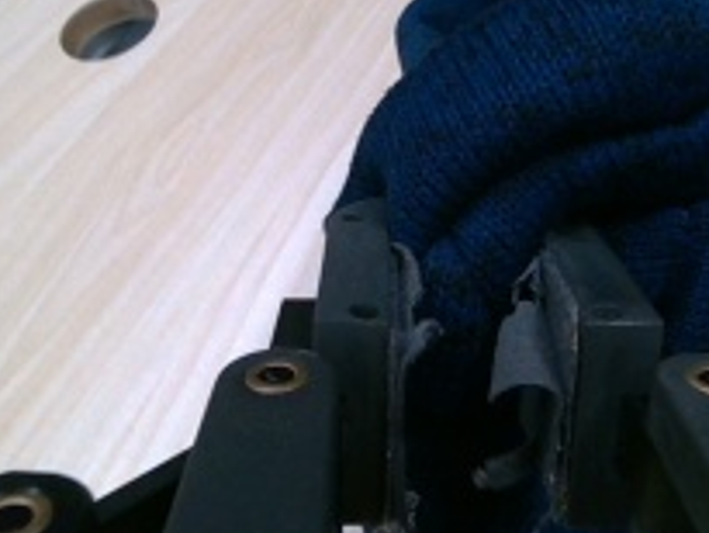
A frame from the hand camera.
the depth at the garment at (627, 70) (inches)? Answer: 3.6in, roughly.
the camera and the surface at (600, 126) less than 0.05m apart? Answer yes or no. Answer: No
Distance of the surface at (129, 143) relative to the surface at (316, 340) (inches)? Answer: About 10.7in, straight-line.
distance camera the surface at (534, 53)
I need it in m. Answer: About 0.094m from the camera.
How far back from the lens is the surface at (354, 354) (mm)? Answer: I'd say 81mm.
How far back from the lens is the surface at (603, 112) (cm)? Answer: About 9.4cm from the camera.
